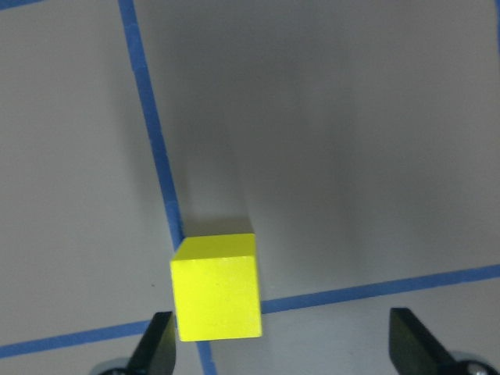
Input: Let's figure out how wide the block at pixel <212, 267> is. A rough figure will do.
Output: 49 mm.
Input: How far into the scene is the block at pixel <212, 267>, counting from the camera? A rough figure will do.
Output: 211 mm.
